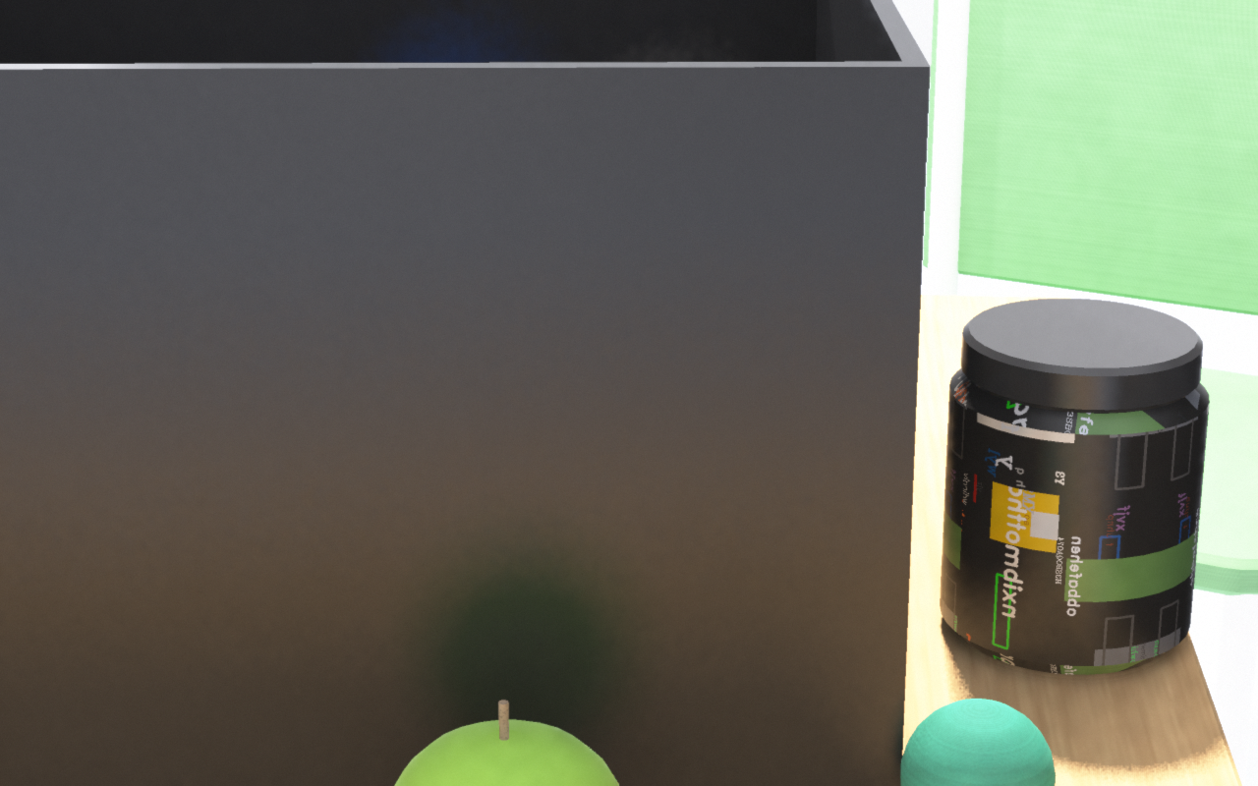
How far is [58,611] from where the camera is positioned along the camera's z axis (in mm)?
651

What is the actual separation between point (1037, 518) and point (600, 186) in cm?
21.3

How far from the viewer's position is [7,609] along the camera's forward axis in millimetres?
651

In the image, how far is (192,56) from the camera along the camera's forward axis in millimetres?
896

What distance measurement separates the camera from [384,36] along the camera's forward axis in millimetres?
893

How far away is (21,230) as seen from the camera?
615mm

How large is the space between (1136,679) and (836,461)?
0.597ft

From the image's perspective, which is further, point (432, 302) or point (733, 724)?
point (733, 724)

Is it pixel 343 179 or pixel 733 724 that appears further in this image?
pixel 733 724

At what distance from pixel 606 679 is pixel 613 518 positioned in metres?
0.049

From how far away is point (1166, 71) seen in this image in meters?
2.024

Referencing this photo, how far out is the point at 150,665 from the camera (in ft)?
2.155

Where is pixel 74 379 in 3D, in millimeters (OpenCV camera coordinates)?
(-147, -4, 629)

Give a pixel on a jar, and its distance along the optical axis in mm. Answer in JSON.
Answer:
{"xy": [1073, 484], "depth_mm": 738}

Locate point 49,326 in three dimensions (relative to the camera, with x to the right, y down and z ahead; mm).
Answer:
(-153, -17, 624)

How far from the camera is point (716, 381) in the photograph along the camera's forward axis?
0.628 m

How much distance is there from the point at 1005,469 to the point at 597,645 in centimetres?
16.4

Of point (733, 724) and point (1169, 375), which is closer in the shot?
point (733, 724)
